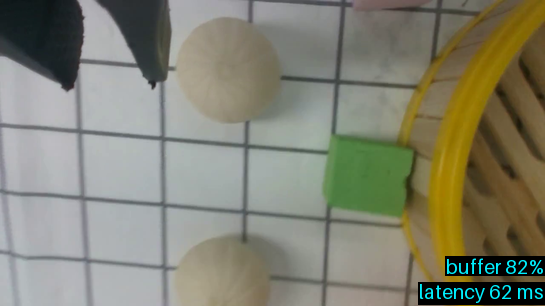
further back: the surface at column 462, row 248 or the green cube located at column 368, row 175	green cube located at column 368, row 175
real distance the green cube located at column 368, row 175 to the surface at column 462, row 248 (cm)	5.5
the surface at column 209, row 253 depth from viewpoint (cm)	21.7
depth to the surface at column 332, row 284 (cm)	24.3
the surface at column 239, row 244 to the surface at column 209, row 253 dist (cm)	1.7
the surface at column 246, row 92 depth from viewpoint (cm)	19.3
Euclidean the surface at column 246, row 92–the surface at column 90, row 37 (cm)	10.3
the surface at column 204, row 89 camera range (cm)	19.8
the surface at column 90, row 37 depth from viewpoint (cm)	22.4
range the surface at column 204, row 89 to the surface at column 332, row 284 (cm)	14.4
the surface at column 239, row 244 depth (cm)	21.9
